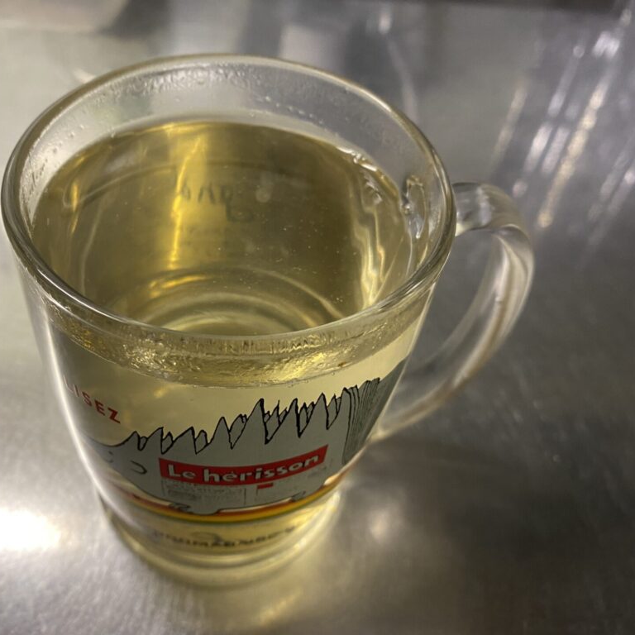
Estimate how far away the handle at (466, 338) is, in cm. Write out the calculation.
Opposite edges: (470, 182), (386, 438)
Physical size ~ 6.3 cm
Size in pixels = sqrt((470 - 386)**2 + (438 - 182)**2) = 269 px
Focal length ~ 640 px
Depth = focal length * physical size / size in pixels = 640 * 6.3 / 269 = 15.0 cm
